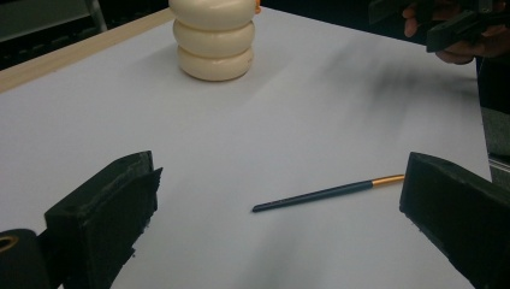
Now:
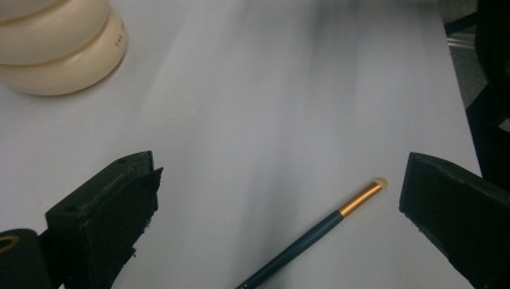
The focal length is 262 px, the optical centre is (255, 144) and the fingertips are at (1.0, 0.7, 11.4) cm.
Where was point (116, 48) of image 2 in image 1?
[246, 64]
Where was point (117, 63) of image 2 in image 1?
[243, 73]
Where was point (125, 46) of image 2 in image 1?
[250, 65]
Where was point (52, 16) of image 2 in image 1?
[228, 34]
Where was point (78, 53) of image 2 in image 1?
[227, 58]
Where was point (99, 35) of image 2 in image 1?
[241, 53]
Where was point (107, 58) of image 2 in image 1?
[239, 68]
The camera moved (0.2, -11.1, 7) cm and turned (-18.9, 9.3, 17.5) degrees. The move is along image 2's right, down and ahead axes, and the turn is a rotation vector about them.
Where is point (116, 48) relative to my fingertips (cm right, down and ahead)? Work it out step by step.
Match in image 1: (246, 64)
Lens distortion: small
Corrected for the turn = (246, 64) rotated by (18.9, -9.3, -17.5) degrees = (154, -33)
Parallax in y = -33 - 48 = -81 px
Pixels from centre = -33 - 144 = -177 px
Depth = (focal length * move down - pixels from centre * move ahead) / parallax = (262 * (-11.1) - (-177) * 7) / (-81) = (-2908.2 - (-1239)) / (-81) = -1669.2 / (-81) = 20.6 cm
Right of the camera = (x - centre x) * depth / focal length = (116 - 255) * 20.6 / 262 = -10.9 cm
Down from the camera = (y - centre y) * depth / focal length = (48 - 144) * 20.6 / 262 = -7.5 cm
Offset = (right, down, depth) - fingertips = (-10.9, -7.5, 20.6) - (1.0, 0.7, 11.4) = (-11.9, -8.2, 9.2) cm
Would closing now pinch that exact spot? no
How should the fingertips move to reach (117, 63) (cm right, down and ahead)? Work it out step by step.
Match in image 1: (243, 73)
Lens distortion: small
Corrected for the turn = (243, 73) rotated by (18.9, -9.3, -17.5) degrees = (154, -20)
Parallax in y = -20 - 63 = -83 px
Pixels from centre = -20 - 144 = -164 px
Depth = (focal length * move down - pixels from centre * move ahead) / parallax = (262 * (-11.1) - (-164) * 7) / (-83) = (-2908.2 - (-1148)) / (-83) = -1760.2 / (-83) = 21.2 cm
Right of the camera ~ -11.3 cm
Down from the camera ~ -6.7 cm
Offset = (right, down, depth) - fingertips = (-11.3, -6.7, 21.2) - (1.0, 0.7, 11.4) = (-12.3, -7.4, 9.8) cm
Would closing now pinch that exact spot? no
